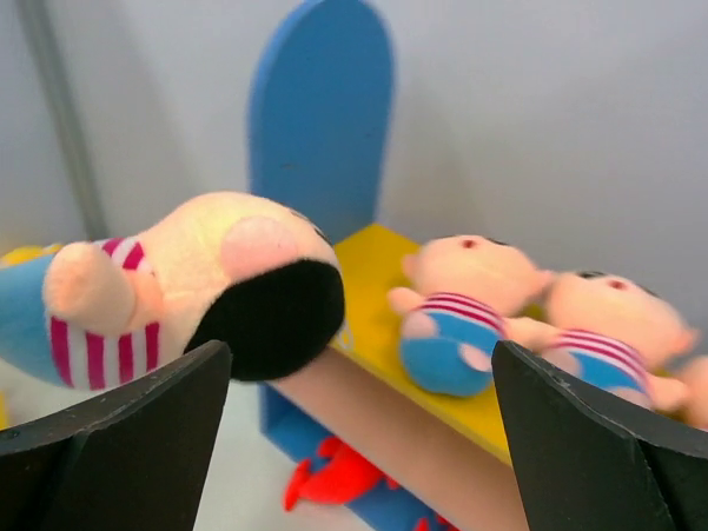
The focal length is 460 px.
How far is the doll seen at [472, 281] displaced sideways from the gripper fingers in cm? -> right by 9.2 cm
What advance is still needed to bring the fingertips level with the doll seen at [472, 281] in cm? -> 18.0 cm
